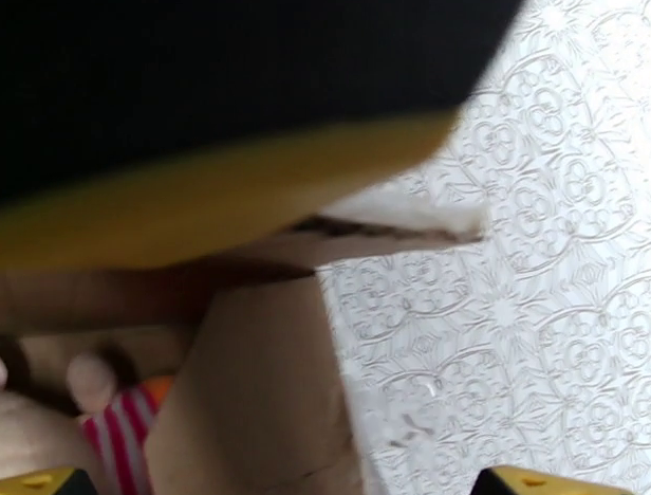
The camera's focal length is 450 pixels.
Tell me if the point at (355, 309) is nearer to the camera than 1200 mm. (yes/no) Answer: Yes
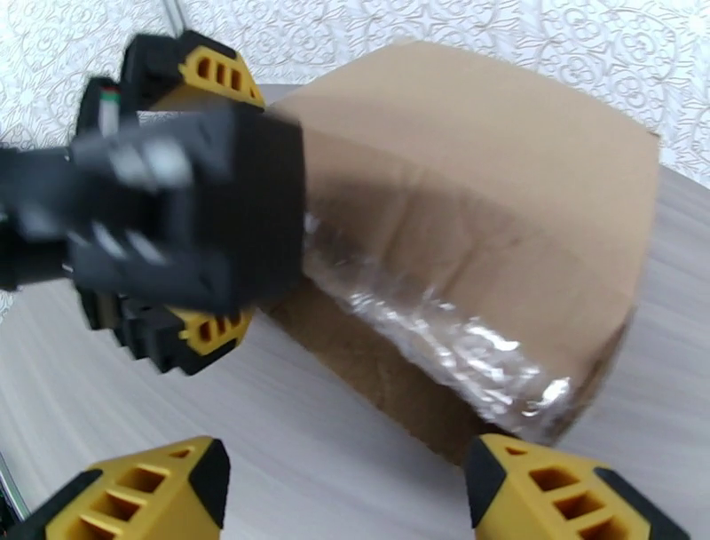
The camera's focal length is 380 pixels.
Tell me if the point at (205, 59) is nearer to the camera than 260 mm. (yes/no) Answer: Yes
